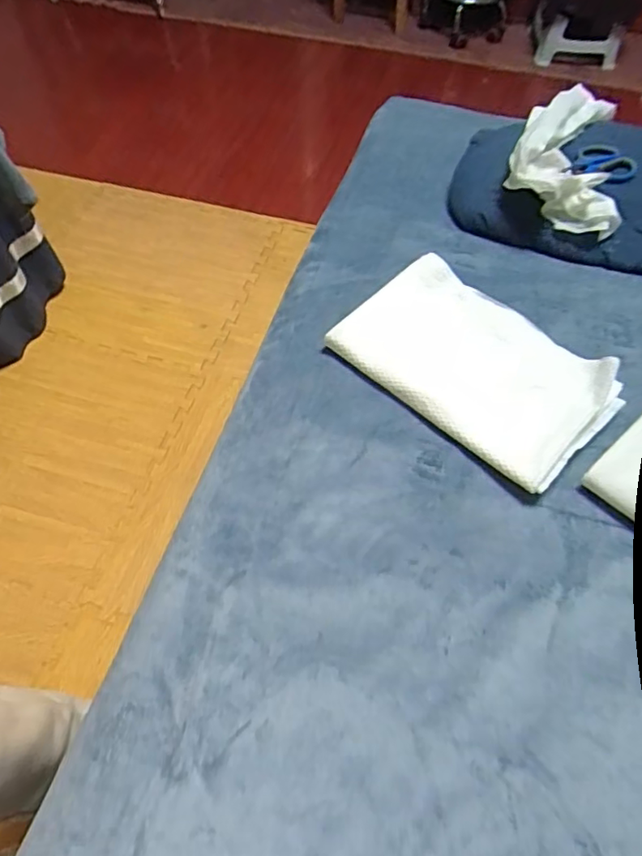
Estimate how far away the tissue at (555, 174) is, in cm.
70.4
